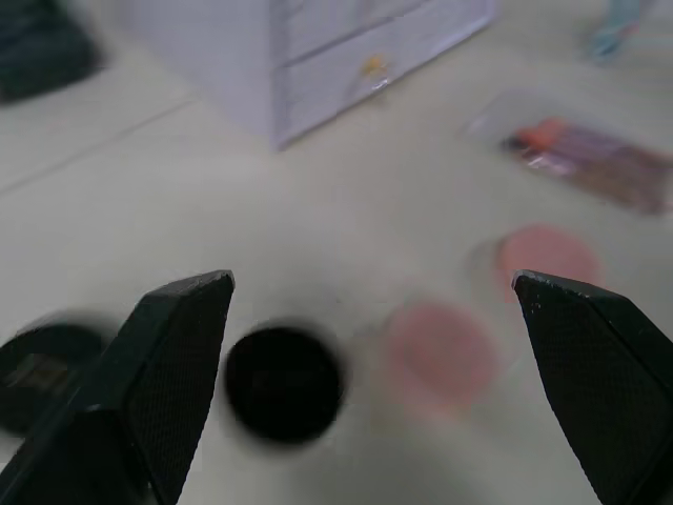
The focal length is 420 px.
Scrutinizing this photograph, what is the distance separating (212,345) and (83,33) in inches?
13.53

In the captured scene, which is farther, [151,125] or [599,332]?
[151,125]

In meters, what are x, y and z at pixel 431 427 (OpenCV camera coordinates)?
(0.039, 0.072, 0.167)

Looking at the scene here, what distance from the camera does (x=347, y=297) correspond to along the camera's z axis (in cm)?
22.0

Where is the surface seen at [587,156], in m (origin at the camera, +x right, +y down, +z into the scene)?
(0.183, -0.068, 0.299)

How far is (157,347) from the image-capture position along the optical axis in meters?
0.06

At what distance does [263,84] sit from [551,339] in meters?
0.22

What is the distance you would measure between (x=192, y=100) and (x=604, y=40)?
391mm

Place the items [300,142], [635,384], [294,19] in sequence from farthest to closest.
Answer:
[300,142], [294,19], [635,384]

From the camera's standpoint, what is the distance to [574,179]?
28.6 cm

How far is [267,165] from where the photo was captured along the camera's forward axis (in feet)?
0.90

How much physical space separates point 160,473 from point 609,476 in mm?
72

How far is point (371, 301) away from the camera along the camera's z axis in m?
0.22

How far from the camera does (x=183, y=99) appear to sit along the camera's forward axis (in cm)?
31.2

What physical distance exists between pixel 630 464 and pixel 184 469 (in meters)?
0.07

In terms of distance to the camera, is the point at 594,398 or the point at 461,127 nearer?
the point at 594,398

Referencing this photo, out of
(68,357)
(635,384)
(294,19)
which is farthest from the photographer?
(294,19)

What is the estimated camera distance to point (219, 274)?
0.10m

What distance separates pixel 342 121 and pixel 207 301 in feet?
0.79

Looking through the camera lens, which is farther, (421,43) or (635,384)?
(421,43)

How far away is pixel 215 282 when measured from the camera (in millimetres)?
91

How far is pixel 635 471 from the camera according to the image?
6.2 centimetres

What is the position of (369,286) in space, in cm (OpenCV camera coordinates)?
(1.8, 2.0, 22.6)
